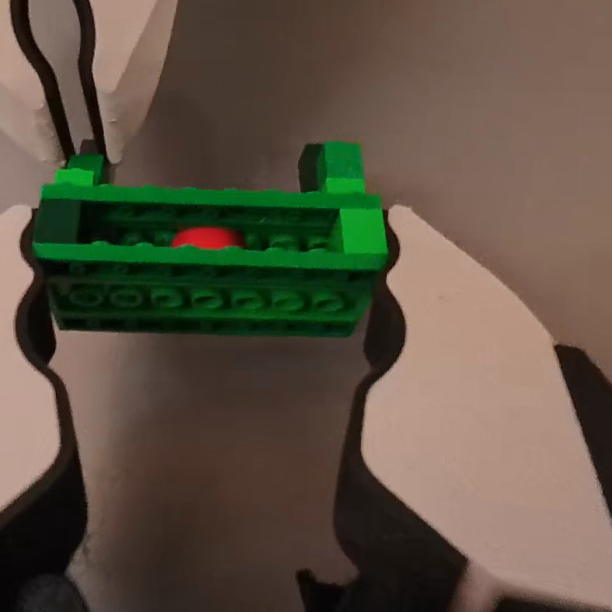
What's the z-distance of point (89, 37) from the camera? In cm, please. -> 12.0 cm.
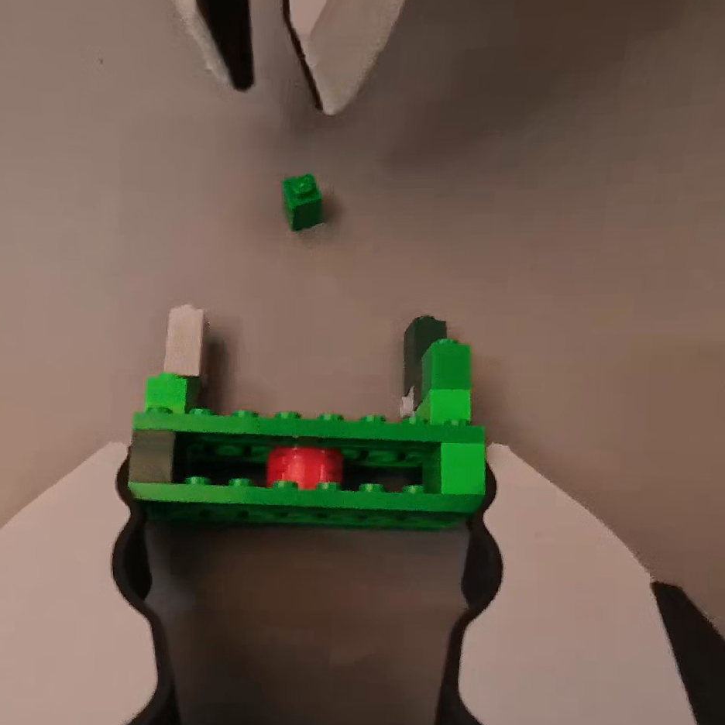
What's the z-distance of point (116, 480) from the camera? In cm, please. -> 10.6 cm.
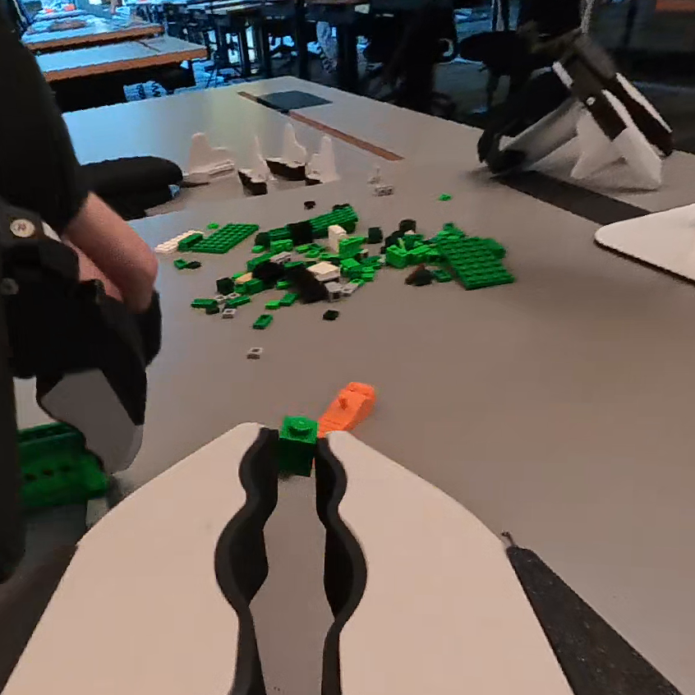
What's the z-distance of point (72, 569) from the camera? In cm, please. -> 8.3 cm.
